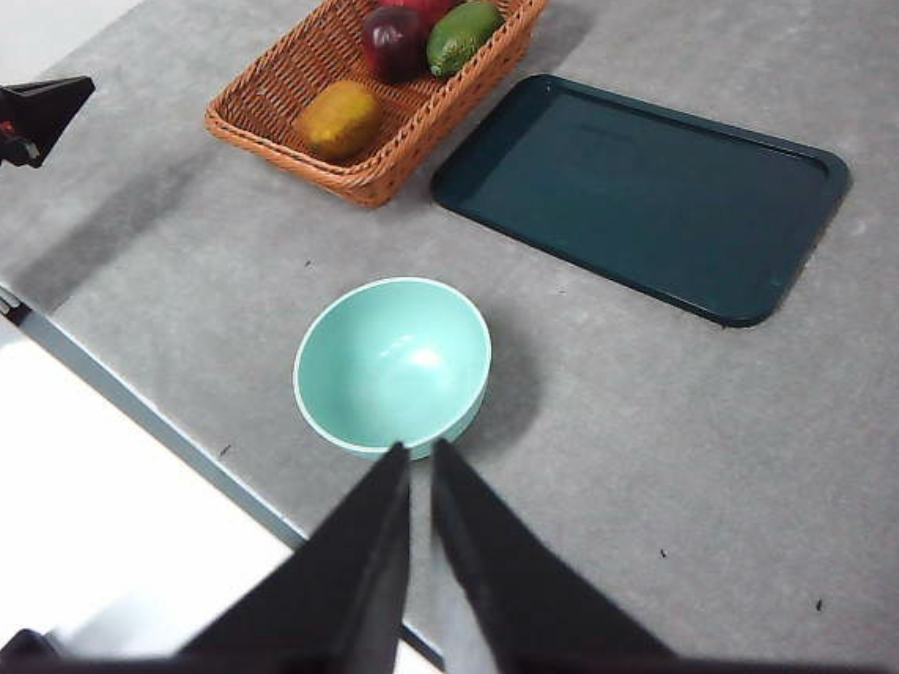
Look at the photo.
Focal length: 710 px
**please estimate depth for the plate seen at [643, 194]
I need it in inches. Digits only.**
20.4

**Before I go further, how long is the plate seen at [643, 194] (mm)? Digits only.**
270

